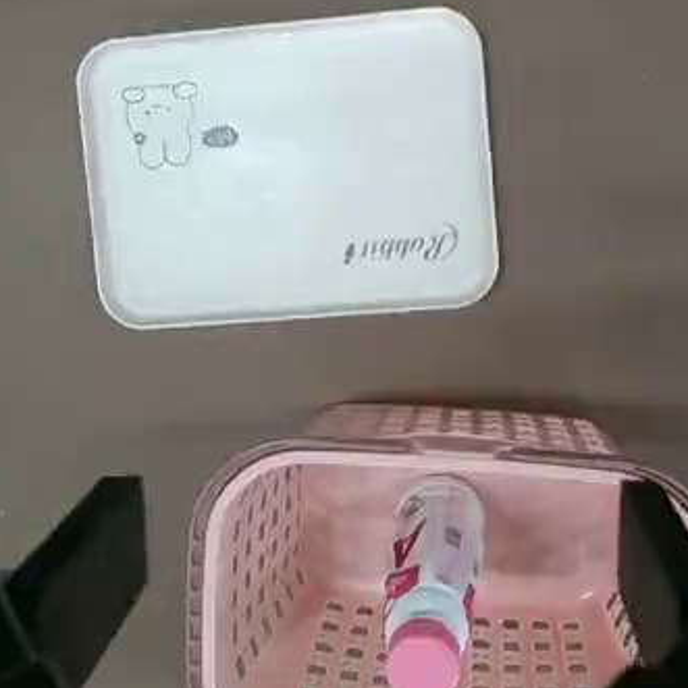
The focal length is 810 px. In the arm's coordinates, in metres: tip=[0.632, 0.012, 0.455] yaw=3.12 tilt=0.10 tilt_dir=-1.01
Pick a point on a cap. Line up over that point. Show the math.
Cap: pixel (422, 664)
Spot straight below the gripper: (463, 272)
Gap right in the image ≈ -0.014 m
Gap up in the image ≈ -0.187 m
Image right, in the arm's axes = (cos(yaw), sin(yaw)) = (cos(3.12), sin(3.12)) = (-1.000, 0.022)
Image up, in the arm's axes = (-sin(yaw), cos(yaw)) = (-0.022, -1.000)
Move = gap right · image right + gap up · image up = -0.014 · (-1.000, 0.022) + (-0.187) · (-0.022, -1.000) = (0.018, 0.187) m
Goal = tip + move = (0.632, 0.012) + (0.018, 0.187) = (0.650, 0.199) m
Distance to move = √(0.018² + 0.187²) = 0.188 m
Lined up before the move (within 0.02 m)? 0.188 ≥ 0.02, so no
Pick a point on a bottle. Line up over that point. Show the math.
Bottle: pixel (437, 535)
Spot straight below the gripper: (463, 272)
Gap right in the image ≈ -0.013 m
Gap up in the image ≈ -0.157 m
Image right, in the arm's axes = (cos(yaw), sin(yaw)) = (cos(3.12), sin(3.12)) = (-1.000, 0.022)
Image up, in the arm's axes = (-sin(yaw), cos(yaw)) = (-0.022, -1.000)
Move = gap right · image right + gap up · image up = -0.013 · (-1.000, 0.022) + (-0.157) · (-0.022, -1.000) = (0.016, 0.157) m
Goal = tip + move = (0.632, 0.012) + (0.016, 0.157) = (0.648, 0.169) m
Distance to move = √(0.016² + 0.157²) = 0.158 m
Lined up before the move (within 0.02 m)? 0.158 ≥ 0.02, so no
